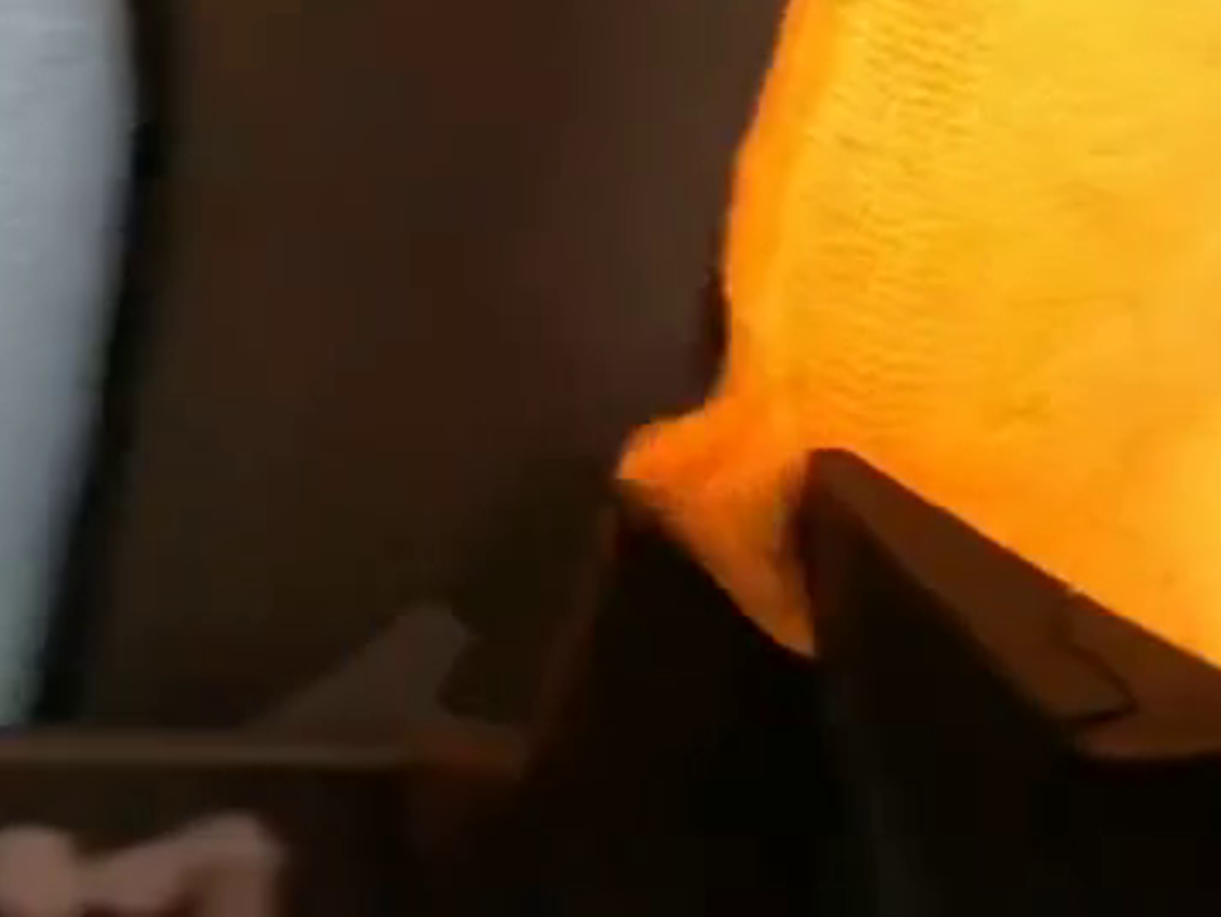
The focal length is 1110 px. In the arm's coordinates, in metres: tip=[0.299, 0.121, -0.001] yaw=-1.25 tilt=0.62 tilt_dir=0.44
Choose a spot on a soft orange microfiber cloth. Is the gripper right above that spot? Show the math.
Soft orange microfiber cloth: at (1205, 261)
Going straight down, the gripper lands at: (709, 497)
Error right in the picture ≈ 0.052 m
Error up in the picture ≈ 0.025 m
Picture right, in the arm's axes = (cos(yaw), sin(yaw)) = (cos(-1.25), sin(-1.25)) = (0.315, -0.949)
Picture up, in the arm's axes = (-sin(yaw), cos(yaw)) = (0.949, 0.315)
Move = error right * picture right + error up * picture up = 0.052 * (0.315, -0.949) + 0.025 * (0.949, 0.315) = (0.040, -0.041) m
Goal = tip + move = (0.299, 0.121) + (0.040, -0.041) = (0.339, 0.080) m
Length of the move = sqrt(0.040^2 + (-0.041)^2) = 0.057 m
Lined up (within 0.02 m)? 0.057 >= 0.02, so no
